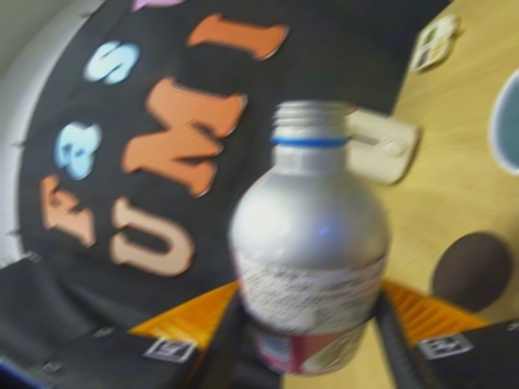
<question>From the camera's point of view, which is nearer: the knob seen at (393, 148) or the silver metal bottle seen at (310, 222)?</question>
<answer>silver metal bottle</answer>
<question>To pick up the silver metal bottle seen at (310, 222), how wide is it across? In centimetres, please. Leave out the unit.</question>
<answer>6.0</answer>
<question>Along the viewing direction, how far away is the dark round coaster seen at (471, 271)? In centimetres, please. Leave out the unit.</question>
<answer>23.1</answer>
